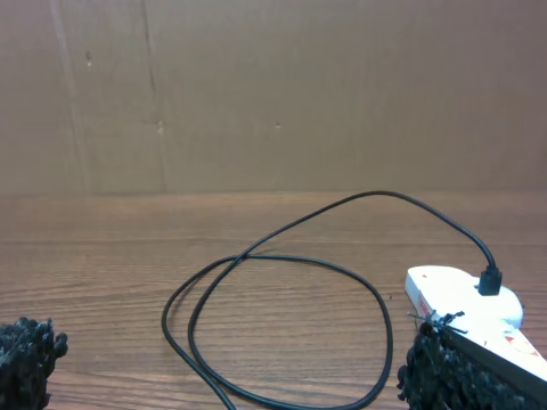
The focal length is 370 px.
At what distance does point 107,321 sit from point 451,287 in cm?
31.3

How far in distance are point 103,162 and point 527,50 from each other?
663 millimetres

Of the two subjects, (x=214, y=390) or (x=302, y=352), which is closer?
(x=214, y=390)

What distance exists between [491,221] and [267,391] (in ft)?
1.330

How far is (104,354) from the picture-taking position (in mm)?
313

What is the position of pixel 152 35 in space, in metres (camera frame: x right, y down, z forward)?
(-0.180, -0.250, 0.529)

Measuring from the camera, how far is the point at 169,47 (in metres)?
0.536

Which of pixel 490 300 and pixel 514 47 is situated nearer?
pixel 490 300

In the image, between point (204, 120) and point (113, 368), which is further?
point (204, 120)

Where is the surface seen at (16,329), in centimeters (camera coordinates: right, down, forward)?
(-5.6, 2.7, 7.5)

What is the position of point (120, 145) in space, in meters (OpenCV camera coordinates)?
(-0.258, -0.101, 0.599)

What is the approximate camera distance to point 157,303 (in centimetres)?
37.6

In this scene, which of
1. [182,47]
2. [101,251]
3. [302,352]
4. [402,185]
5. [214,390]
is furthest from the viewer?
[402,185]

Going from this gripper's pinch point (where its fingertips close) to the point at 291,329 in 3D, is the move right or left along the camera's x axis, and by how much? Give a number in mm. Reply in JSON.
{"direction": "right", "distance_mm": 25}

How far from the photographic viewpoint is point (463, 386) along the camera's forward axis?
0.265 ft

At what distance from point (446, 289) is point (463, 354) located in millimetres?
258

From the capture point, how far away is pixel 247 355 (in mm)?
318

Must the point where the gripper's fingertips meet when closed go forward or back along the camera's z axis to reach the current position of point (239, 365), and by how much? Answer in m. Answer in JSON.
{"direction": "forward", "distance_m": 0.214}

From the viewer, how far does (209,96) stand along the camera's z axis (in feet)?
1.863

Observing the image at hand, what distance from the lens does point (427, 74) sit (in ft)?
1.837

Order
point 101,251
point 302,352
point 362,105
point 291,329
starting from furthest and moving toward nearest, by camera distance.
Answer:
point 362,105 → point 101,251 → point 291,329 → point 302,352

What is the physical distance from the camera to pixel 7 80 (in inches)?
21.62

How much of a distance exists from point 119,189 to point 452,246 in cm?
52.2

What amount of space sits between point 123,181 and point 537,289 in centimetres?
58.7

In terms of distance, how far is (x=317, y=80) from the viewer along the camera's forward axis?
560 millimetres

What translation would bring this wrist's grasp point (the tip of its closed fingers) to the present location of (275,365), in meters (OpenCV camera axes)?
(0.011, 0.099, 0.215)

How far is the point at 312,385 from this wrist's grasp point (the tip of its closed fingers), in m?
0.229
